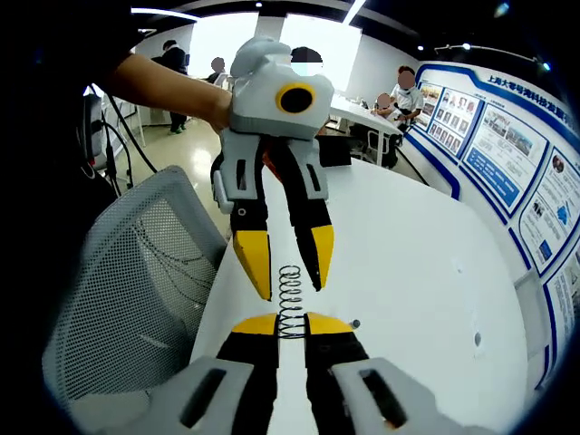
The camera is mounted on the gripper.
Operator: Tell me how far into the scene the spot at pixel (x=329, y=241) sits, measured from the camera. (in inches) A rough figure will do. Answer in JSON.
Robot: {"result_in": 6}
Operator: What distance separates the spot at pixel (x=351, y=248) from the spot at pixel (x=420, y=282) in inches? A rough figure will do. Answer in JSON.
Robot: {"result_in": 7}
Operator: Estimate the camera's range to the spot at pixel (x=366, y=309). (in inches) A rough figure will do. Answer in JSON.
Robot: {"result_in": 11}
